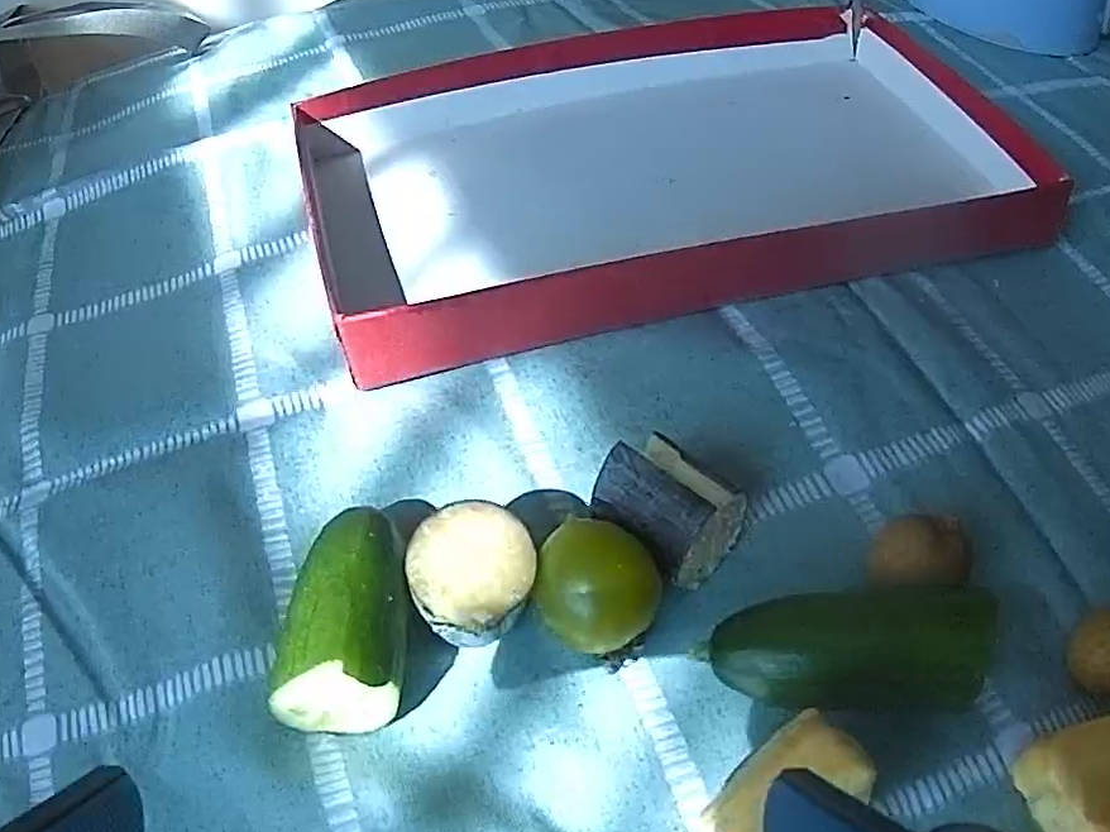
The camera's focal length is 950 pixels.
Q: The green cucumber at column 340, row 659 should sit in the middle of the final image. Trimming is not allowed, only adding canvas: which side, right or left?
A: left
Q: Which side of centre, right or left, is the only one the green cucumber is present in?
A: left
